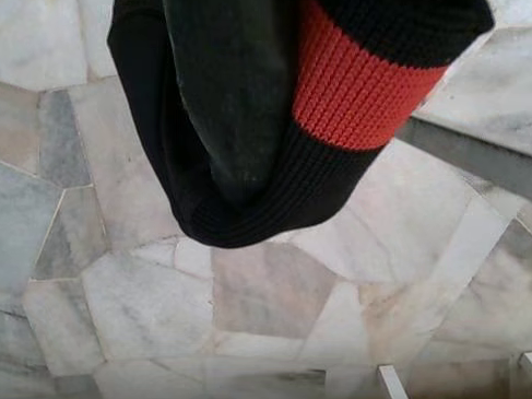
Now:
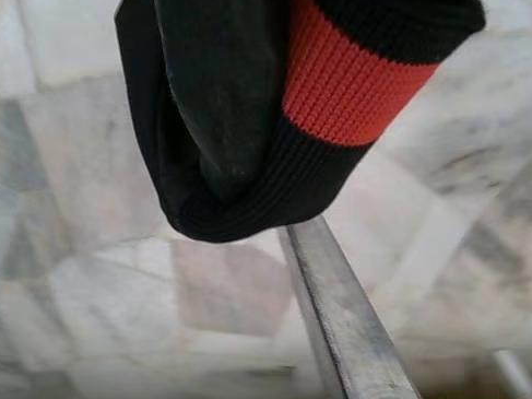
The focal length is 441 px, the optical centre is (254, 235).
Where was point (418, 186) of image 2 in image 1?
[459, 184]
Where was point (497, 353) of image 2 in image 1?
[527, 355]
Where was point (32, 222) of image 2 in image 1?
[70, 218]
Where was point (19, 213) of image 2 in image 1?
[57, 209]
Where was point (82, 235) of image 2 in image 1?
[121, 232]
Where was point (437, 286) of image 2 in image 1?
[472, 287]
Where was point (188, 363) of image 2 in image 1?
[219, 366]
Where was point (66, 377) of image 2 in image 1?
[92, 382]
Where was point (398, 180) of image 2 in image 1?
[440, 178]
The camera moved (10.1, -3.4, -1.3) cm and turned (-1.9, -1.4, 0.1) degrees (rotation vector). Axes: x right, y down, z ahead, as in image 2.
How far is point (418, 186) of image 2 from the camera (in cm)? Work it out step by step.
Match in image 1: (459, 184)
Lens distortion: small
Without the rotation = (459, 184) rotated by (1.9, 1.4, -0.1) degrees = (473, 168)
Disparity in x = 473 - 418 = 55 px
Pixels from centre = 473 - 254 = 219 px
Depth = (focal length * move right - pixels from centre * move ahead) / disparity = (441 * 10.1 - 219 * (-1.3)) / 55 = (4454.1 - (-284.7)) / 55 = 4738.8 / 55 = 86.2 cm
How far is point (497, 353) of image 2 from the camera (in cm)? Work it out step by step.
Match in image 1: (527, 355)
Lens distortion: small
Without the rotation = (527, 355) rotated by (1.9, 1.4, -0.1) degrees = (540, 341)
Disparity in x = 540 - 497 = 43 px
Pixels from centre = 540 - 254 = 286 px
Depth = (focal length * move right - pixels from centre * move ahead) / disparity = (441 * 10.1 - 286 * (-1.3)) / 43 = (4454.1 - (-371.8)) / 43 = 4825.9 / 43 = 112.2 cm
